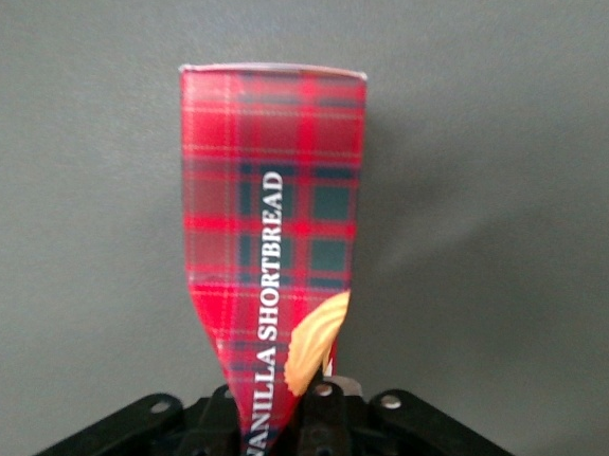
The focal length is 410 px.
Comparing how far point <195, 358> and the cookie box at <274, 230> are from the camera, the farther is point <195, 358>.
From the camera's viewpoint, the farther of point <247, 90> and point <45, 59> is point <45, 59>.
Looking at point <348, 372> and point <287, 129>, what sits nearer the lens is point <287, 129>.
